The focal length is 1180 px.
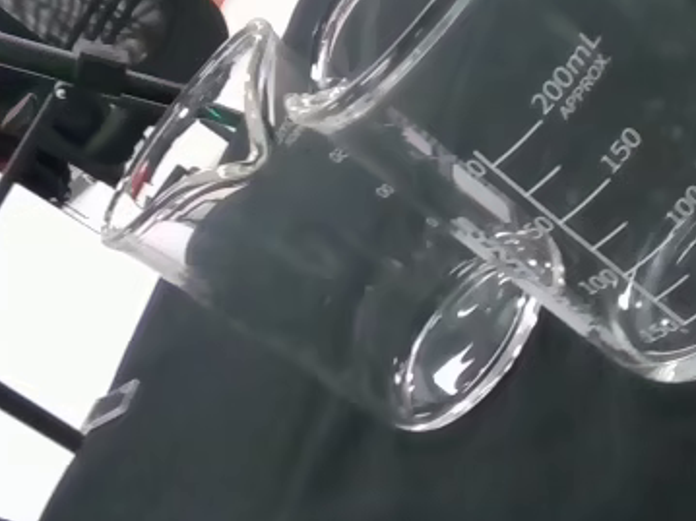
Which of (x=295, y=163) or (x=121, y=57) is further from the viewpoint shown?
(x=121, y=57)

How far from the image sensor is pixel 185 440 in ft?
1.524

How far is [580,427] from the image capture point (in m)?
0.261

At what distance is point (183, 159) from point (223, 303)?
3.7cm

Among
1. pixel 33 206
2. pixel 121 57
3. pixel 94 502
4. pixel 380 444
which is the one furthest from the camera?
pixel 33 206

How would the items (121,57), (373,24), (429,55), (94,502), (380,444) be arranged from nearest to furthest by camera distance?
(429,55)
(373,24)
(380,444)
(94,502)
(121,57)

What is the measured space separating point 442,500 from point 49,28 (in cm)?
261.7

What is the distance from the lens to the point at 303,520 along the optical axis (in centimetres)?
34.5

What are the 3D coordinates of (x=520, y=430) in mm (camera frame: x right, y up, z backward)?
(41, -41, -279)

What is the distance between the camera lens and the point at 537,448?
0.883 feet

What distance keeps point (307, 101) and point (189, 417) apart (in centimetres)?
27.4

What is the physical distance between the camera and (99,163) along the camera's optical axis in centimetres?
303.9

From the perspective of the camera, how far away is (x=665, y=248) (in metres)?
0.216

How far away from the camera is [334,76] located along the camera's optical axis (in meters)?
0.247

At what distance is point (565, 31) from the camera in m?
0.200

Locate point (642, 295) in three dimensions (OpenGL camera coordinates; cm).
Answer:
(5.6, -0.7, -22.2)

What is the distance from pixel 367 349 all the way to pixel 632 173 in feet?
0.436

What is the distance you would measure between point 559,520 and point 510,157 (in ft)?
0.282

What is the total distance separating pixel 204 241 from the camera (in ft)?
0.924

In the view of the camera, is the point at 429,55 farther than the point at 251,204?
No

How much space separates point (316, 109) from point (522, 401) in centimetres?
10.8

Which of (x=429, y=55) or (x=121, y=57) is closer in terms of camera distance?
(x=429, y=55)

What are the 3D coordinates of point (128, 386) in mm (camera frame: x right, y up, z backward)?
(-102, -59, -563)
